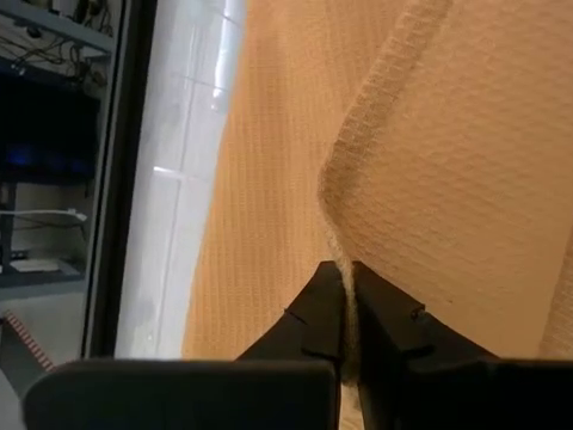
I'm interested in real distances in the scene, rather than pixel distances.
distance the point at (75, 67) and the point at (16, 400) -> 223 centimeters
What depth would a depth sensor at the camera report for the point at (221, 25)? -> 23 centimeters
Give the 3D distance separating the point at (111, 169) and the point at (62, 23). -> 186 centimeters
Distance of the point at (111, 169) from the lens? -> 28 centimeters
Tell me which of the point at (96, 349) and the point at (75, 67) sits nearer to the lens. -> The point at (96, 349)
